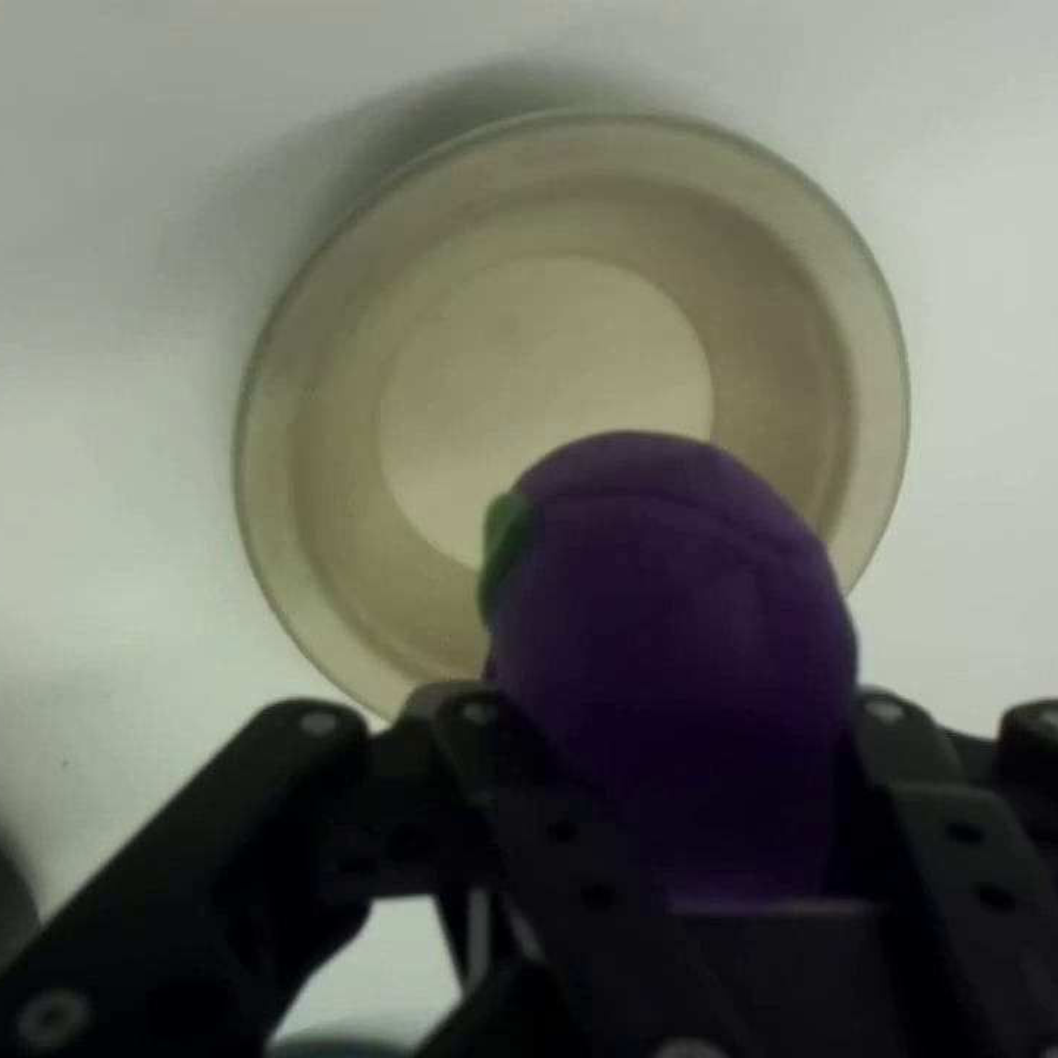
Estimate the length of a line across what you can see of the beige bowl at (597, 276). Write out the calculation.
Actual span ~ 15.3 cm
Opposite edges: (236, 478), (889, 294)
Span in pixels = sqrt((889 - 236)**2 + (478 - 294)**2) = 678 px
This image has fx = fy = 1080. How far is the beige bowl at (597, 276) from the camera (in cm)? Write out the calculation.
Distance = focal length * actual span / span in pixels = 1080 * 15.3 / 678 = 24.4 cm
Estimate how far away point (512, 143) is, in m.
0.219
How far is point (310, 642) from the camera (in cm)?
26.4
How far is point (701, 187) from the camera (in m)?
0.231
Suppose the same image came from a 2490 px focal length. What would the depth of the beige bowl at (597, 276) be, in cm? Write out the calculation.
Distance = focal length * actual span / span in pixels = 2490 * 15.3 / 678 = 56.2 cm
